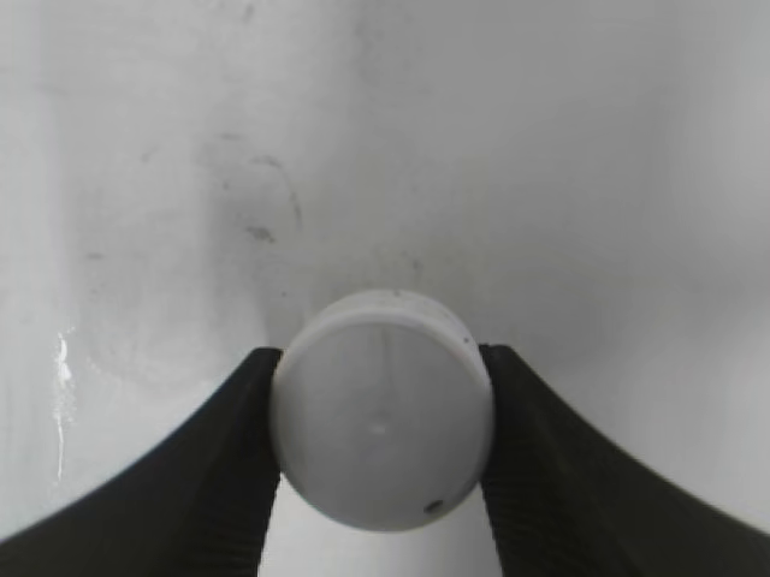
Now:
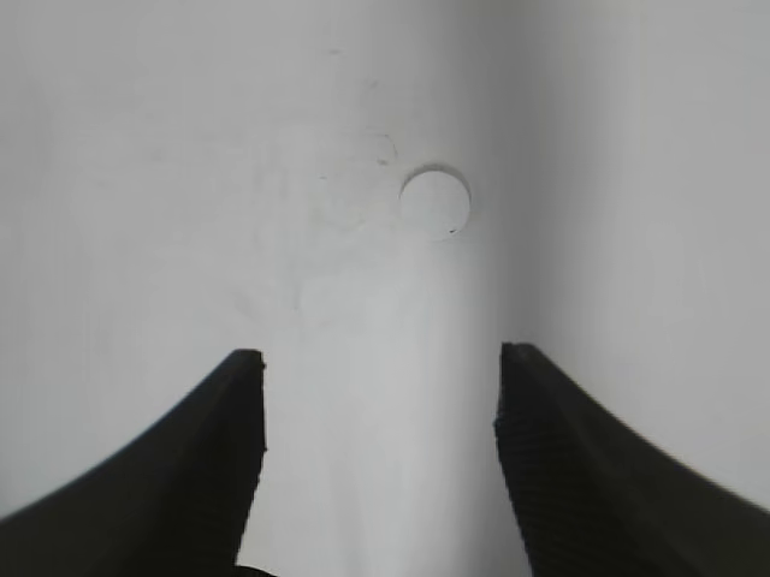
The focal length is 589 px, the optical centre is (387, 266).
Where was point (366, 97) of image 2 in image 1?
[204, 55]
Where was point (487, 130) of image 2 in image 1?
[551, 186]
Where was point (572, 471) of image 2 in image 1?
on the gripper
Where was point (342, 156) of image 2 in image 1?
[137, 216]
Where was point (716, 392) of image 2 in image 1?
out of view
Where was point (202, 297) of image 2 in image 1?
out of view
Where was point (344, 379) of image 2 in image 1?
out of view
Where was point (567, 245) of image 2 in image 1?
[701, 476]
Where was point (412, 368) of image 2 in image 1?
out of view
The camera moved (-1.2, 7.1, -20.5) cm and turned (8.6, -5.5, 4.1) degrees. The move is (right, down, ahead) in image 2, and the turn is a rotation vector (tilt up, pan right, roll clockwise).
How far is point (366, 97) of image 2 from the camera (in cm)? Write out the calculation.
Match in image 1: (204, 55)
Lens distortion: small
Corrected for the turn = (204, 55) rotated by (-8.6, 5.5, -4.1) degrees = (260, 165)
Shift in x = 260 − 366 = -106 px
Pixels from centre = 260 − 387 = -127 px
Depth = (focal length × move right − pixels from centre × move ahead) ÷ shift = (589 × (-1.2) − (-127) × (-20.5)) ÷ (-106) = (-706.8 − 2603.5) ÷ (-106) = -3310.3 ÷ (-106) = 31.2 cm
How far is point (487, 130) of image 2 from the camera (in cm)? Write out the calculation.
Match in image 1: (551, 186)
Lens distortion: small
Corrected for the turn = (551, 186) rotated by (-8.6, 5.5, -4.1) degrees = (609, 260)
Shift in y = 260 − 130 = 130 px
Pixels from centre = 260 − 266 = -6 px
Depth = (focal length × move down − pixels from centre × move ahead) ÷ shift = (589 × 7.1 − (-6) × (-20.5)) ÷ 130 = (4181.9 − 123) ÷ 130 = 4058.9 ÷ 130 = 31.2 cm
